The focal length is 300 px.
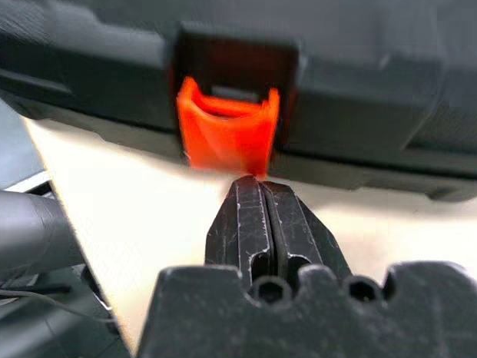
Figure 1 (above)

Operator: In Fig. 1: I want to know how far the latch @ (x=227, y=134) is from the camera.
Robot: 3.2 inches
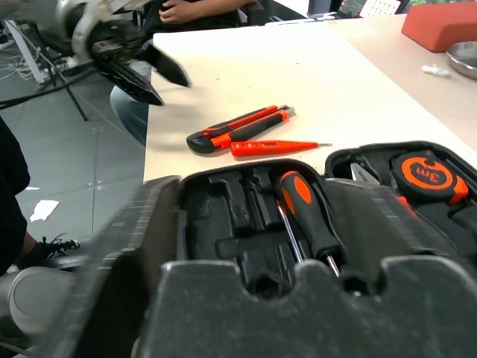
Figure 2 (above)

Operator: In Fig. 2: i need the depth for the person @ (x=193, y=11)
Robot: 36.5 inches
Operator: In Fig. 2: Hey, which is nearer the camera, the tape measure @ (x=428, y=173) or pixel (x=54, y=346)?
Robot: Pixel (x=54, y=346)
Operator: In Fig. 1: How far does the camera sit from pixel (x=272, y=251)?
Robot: 2.6 inches
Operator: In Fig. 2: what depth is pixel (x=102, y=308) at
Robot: 2.4 inches
